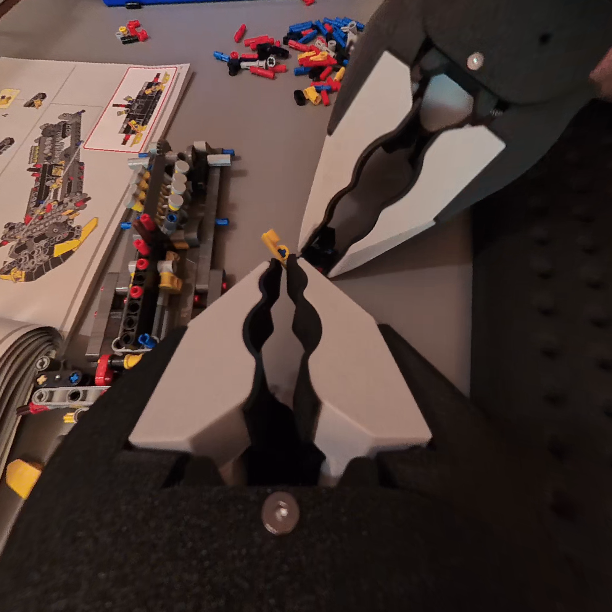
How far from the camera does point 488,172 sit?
0.465 feet

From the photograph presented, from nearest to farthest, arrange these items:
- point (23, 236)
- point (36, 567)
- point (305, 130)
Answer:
point (36, 567) → point (23, 236) → point (305, 130)

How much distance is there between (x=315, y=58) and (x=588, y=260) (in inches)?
10.01

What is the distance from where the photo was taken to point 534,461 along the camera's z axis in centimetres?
13.7

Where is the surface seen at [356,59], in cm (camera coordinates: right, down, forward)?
(2.2, -11.3, 13.9)

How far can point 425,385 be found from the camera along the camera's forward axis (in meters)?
0.080

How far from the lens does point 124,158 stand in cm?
22.4

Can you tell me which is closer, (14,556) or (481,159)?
(14,556)

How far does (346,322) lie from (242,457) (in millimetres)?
94

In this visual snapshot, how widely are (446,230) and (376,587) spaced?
0.660 ft

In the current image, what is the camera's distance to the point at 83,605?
3.9 centimetres

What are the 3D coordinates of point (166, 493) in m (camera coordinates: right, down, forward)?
(-0.024, 0.032, 0.051)

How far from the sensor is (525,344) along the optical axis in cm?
15.6

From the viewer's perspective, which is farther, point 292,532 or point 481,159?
point 481,159

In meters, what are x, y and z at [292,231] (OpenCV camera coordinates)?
(-0.010, -0.051, 0.204)

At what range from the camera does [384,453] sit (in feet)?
0.213

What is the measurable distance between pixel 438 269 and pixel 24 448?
0.817 ft

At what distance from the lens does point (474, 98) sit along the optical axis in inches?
5.61

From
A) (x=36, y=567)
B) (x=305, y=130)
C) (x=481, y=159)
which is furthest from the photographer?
(x=305, y=130)

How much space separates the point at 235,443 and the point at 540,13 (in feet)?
0.588

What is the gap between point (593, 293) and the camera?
16.6 cm

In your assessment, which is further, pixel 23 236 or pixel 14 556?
pixel 23 236

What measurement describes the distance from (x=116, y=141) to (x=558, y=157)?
0.313 metres
